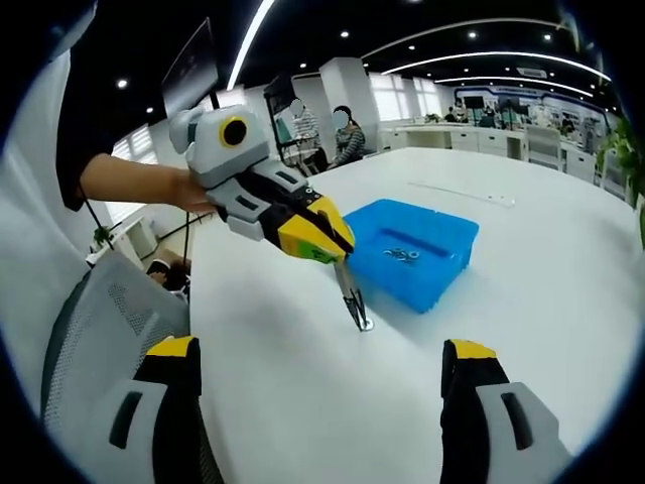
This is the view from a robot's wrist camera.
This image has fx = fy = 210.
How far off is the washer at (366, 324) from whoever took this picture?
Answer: around 7.7 inches
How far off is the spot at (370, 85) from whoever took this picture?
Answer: around 140.0 inches
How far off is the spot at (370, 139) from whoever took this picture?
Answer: around 91.9 inches
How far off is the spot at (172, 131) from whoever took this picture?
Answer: around 5.3 inches
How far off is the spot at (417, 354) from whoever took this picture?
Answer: around 6.0 inches
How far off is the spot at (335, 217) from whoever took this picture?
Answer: around 6.3 inches
